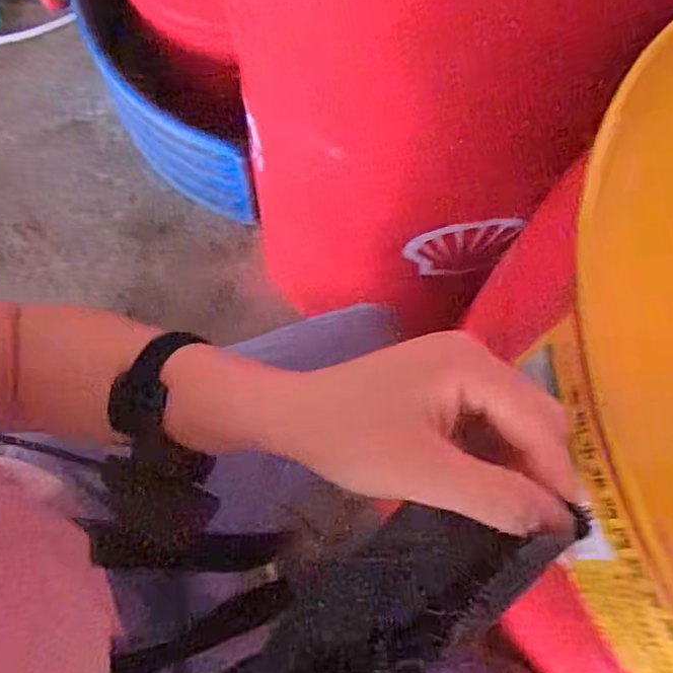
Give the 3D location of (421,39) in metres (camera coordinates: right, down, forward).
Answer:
(0.170, -0.597, 1.155)

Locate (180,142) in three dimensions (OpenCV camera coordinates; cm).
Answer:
(-29.4, -36.7, 109.6)

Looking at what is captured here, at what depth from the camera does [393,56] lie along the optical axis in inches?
47.00

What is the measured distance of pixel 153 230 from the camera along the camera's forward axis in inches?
54.17

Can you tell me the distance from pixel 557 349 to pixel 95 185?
1.319 m

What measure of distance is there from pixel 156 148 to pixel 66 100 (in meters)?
0.438

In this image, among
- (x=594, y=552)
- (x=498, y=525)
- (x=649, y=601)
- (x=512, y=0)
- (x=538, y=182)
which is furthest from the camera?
(x=538, y=182)

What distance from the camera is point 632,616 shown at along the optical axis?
0.317m

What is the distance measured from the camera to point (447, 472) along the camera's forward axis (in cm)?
23.2

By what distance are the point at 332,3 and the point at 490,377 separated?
106.5 centimetres

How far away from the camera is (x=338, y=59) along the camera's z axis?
3.884 feet

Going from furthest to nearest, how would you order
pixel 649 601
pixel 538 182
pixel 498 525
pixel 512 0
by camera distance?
pixel 538 182 > pixel 512 0 > pixel 649 601 > pixel 498 525

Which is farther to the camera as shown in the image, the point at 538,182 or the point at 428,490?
the point at 538,182

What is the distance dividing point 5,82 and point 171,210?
56.0cm

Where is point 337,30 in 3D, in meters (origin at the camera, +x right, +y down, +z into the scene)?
(0.001, -0.604, 1.134)

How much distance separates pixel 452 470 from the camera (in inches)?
9.14

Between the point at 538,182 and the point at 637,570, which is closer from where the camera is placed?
the point at 637,570

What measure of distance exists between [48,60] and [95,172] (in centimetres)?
32.9

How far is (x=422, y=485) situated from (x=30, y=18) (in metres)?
1.703

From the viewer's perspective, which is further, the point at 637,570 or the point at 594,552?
the point at 594,552

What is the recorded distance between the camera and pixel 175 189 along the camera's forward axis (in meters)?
1.291

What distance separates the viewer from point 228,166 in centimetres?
111.7

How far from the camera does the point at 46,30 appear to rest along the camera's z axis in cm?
142.0
